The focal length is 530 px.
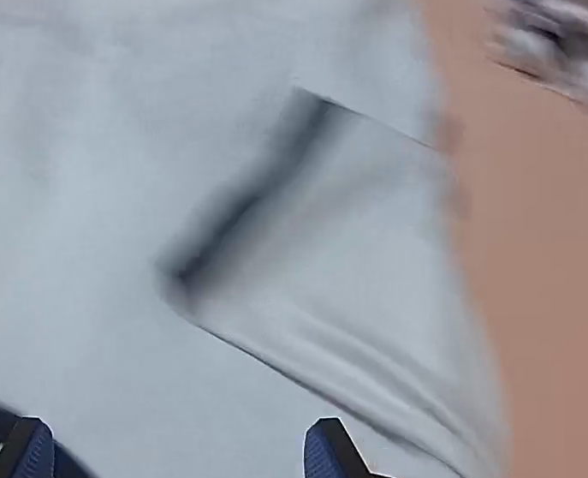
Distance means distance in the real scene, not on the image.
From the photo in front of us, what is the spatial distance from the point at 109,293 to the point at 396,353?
11.4cm

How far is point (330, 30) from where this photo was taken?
0.299 m

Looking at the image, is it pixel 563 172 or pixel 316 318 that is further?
pixel 563 172

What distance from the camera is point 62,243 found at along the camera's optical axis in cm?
21.4

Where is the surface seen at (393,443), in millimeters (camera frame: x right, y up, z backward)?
(36, -68, -170)

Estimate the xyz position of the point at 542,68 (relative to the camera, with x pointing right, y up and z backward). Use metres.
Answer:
(0.147, 0.099, -0.272)

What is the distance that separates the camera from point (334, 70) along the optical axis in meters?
0.277

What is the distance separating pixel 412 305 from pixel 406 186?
0.196ft

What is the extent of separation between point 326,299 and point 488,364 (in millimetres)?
68

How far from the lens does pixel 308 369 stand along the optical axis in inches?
7.24

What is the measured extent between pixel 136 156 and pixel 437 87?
0.541 ft

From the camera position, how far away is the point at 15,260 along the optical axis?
0.209 metres

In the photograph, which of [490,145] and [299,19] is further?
[299,19]

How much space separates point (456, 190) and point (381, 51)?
103mm

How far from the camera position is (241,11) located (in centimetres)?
31.4

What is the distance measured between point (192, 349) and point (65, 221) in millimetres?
88

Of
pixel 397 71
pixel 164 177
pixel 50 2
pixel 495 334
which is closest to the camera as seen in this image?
pixel 495 334

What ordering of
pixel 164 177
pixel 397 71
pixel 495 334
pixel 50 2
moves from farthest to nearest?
pixel 50 2 > pixel 397 71 > pixel 164 177 > pixel 495 334

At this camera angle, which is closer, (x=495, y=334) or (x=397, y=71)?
(x=495, y=334)

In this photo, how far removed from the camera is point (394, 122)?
0.845ft

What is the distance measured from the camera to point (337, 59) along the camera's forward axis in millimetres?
283

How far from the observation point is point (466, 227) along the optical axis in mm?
223

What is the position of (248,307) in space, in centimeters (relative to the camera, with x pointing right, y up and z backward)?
(-1.7, -2.6, -19.9)
